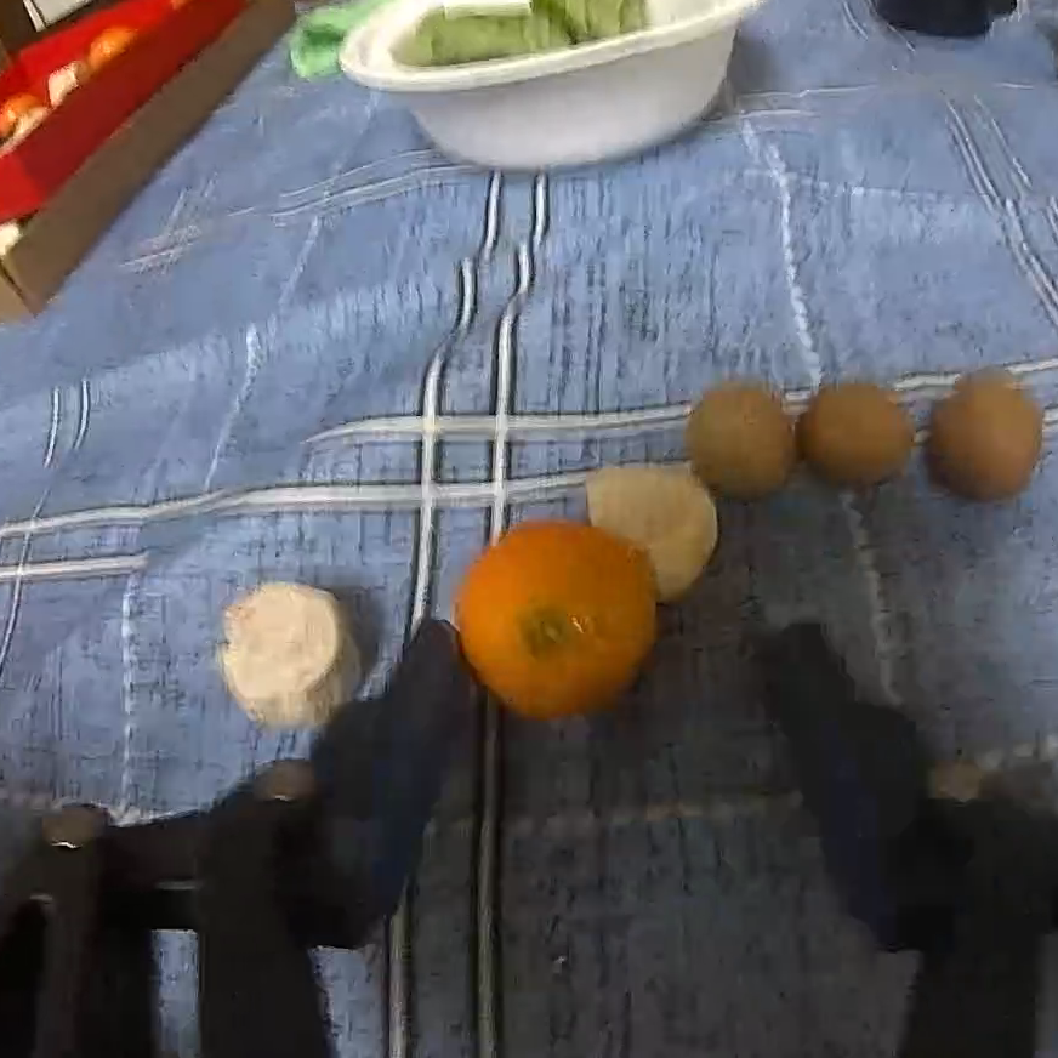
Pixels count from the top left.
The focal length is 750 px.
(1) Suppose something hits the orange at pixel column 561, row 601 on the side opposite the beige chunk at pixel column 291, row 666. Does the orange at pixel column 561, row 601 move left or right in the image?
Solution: Left
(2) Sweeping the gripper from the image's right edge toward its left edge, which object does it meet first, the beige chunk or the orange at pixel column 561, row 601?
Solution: The orange
